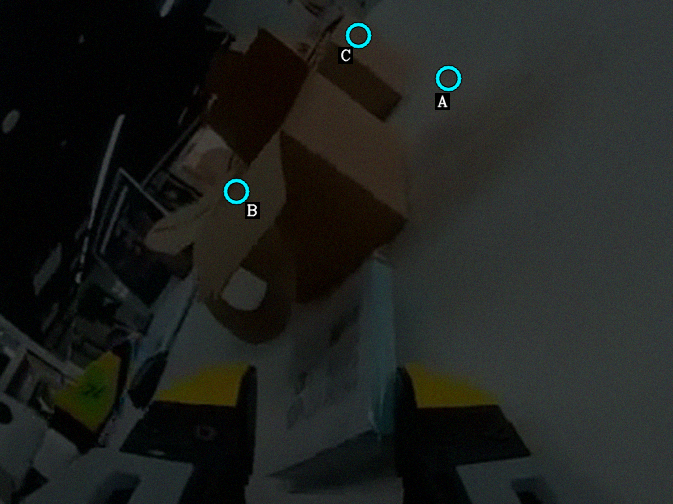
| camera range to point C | 318 mm. |
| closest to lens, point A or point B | Point B. |
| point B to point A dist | 182 mm. |
